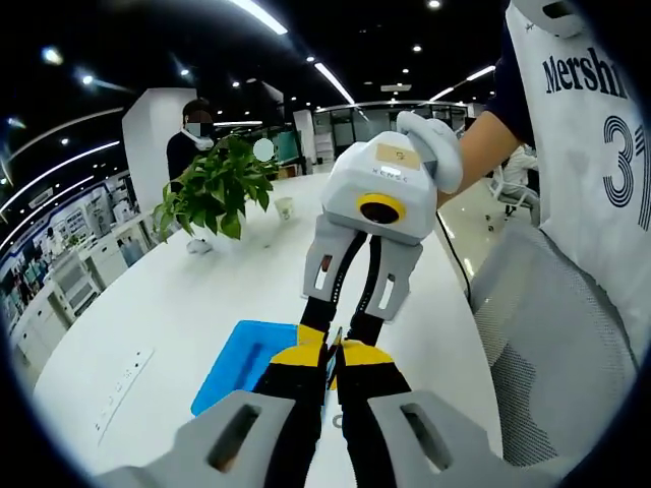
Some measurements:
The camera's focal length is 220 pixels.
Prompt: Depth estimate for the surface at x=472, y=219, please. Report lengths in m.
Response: 2.23 metres

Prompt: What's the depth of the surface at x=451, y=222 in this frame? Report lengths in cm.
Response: 225 centimetres

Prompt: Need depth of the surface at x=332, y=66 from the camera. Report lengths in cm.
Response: 331 centimetres

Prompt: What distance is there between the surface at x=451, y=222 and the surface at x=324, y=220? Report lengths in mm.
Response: 2555 millimetres

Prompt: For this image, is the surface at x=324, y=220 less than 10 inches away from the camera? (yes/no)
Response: yes

